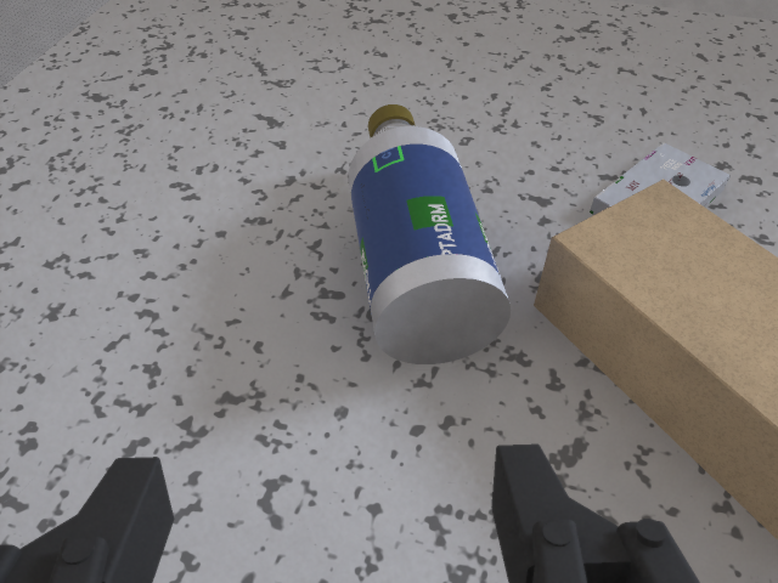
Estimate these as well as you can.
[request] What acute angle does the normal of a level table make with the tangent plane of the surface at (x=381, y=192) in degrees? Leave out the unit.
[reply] 53
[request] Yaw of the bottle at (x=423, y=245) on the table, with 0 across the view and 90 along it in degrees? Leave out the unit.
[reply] 81
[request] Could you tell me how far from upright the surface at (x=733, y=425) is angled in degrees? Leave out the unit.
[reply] 0
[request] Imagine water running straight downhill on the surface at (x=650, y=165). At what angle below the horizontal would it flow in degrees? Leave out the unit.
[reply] 0
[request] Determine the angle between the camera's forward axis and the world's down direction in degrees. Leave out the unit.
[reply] 41
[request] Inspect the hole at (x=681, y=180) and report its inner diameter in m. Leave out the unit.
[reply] 0.01
